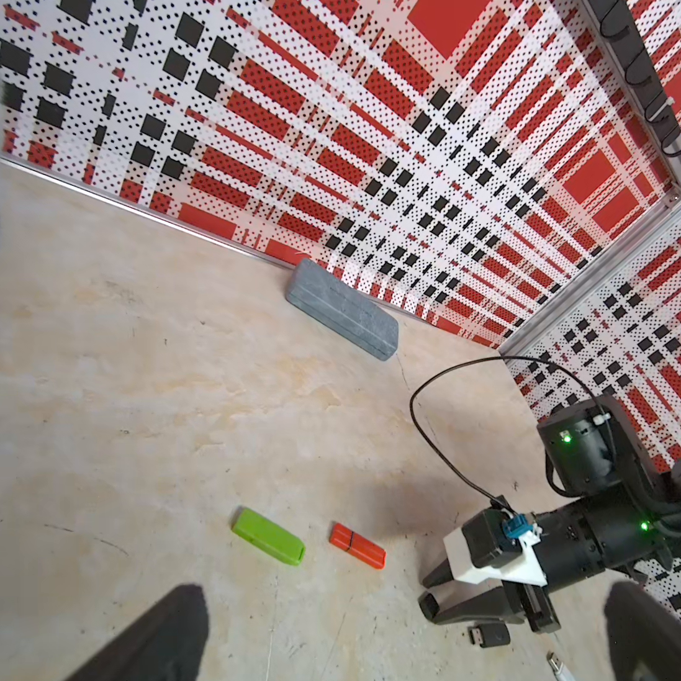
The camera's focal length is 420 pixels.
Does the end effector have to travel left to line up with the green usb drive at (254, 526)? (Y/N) Y
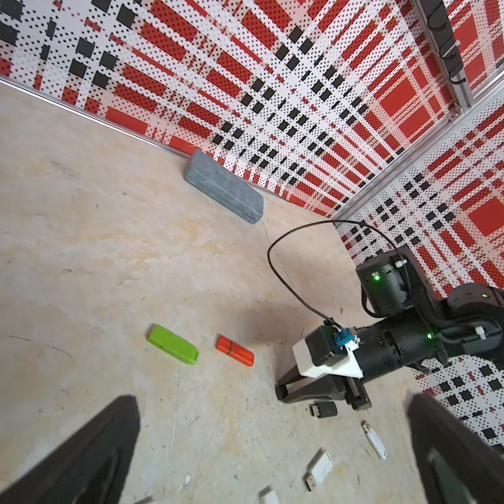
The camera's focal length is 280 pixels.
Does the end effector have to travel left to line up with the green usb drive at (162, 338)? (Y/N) Y
